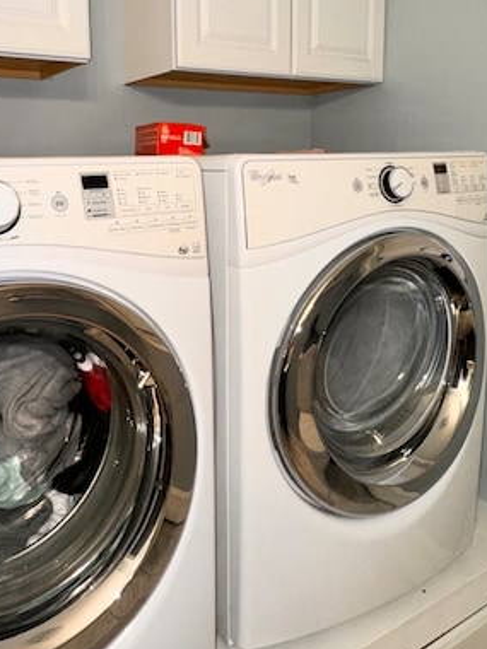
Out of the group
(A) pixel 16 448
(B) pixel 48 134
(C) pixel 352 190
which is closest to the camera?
(A) pixel 16 448

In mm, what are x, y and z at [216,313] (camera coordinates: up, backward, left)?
(29, -1037, 55)

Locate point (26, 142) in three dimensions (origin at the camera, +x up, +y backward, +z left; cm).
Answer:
(52, -151, 61)

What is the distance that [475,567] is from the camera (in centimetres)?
150

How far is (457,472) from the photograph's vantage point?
4.63 ft

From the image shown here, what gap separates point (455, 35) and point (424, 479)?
115 centimetres

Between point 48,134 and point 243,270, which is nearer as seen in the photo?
point 243,270

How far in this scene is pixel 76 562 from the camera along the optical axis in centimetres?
96

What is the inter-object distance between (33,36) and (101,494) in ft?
3.05

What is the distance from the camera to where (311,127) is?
6.90 ft

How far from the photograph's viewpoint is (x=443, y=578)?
147 cm

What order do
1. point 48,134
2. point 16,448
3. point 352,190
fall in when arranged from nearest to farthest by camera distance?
1. point 16,448
2. point 352,190
3. point 48,134

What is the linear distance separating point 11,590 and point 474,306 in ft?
3.46

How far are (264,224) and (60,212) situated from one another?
0.36 m

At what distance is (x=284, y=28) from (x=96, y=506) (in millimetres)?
1255

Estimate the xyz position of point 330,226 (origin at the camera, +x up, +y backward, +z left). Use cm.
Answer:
(19, -105, -15)

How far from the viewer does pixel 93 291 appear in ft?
2.62

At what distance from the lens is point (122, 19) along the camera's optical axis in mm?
1541

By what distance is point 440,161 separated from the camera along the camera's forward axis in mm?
1223

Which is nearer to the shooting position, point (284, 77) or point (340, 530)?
point (340, 530)

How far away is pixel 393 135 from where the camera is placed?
181cm

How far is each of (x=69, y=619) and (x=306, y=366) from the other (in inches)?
21.8

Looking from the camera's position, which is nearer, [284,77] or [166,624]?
[166,624]
